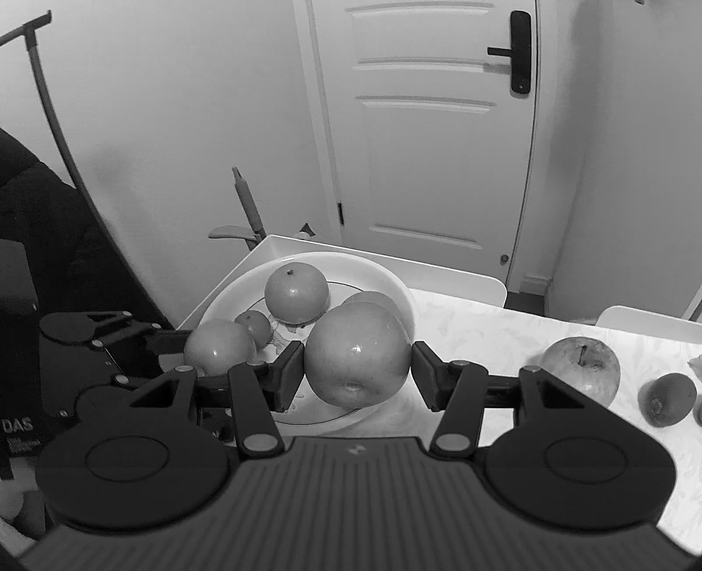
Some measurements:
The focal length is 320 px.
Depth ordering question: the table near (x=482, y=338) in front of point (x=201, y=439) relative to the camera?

No

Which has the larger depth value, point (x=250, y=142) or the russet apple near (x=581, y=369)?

Point (x=250, y=142)

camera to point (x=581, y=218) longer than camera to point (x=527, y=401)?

Yes

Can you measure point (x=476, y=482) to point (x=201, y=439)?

0.052m

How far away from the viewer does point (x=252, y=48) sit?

0.813m

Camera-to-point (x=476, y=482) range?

0.044m

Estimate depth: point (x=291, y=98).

1.054m

